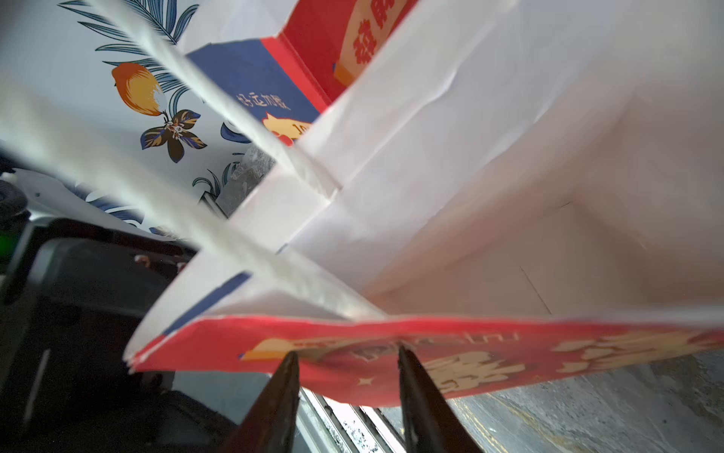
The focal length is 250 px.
Question: Quick one: depth of the spot at pixel 289,109?
Answer: Roughly 13.8 cm.

Question: Quick one: depth of the spot at pixel 259,352?
Answer: Roughly 8.7 cm.

Question: Quick one: depth of the spot at pixel 329,68?
Answer: Roughly 10.9 cm.

Question: Quick one: depth of the spot at pixel 194,132?
Answer: Roughly 57.1 cm.

